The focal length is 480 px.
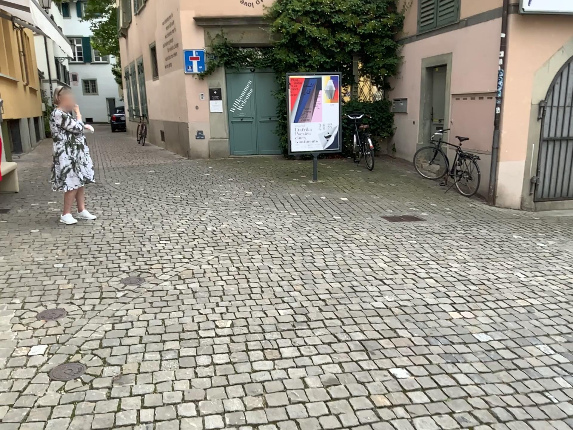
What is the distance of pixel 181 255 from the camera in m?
4.53

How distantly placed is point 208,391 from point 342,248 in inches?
108

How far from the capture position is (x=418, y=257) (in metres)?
4.72

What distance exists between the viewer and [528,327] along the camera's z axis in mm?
3324

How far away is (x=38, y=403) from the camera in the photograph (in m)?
2.29

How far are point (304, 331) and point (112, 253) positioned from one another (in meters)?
2.32

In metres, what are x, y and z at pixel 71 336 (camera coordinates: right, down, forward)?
(-1.30, 0.75, 2.95)

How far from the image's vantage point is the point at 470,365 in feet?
9.14

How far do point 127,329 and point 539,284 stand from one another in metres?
3.39

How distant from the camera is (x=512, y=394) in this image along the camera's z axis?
2.52m

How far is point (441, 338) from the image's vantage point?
3090mm

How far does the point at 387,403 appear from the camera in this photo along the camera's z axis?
93.1 inches

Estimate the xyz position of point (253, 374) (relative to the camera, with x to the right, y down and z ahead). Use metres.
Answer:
(-0.16, 0.87, 2.60)

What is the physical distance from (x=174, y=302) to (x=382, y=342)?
1.51m

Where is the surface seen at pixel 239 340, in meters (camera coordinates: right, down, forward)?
(-0.26, 0.78, 2.95)

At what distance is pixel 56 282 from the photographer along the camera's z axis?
3801mm

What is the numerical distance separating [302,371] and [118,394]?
962 mm
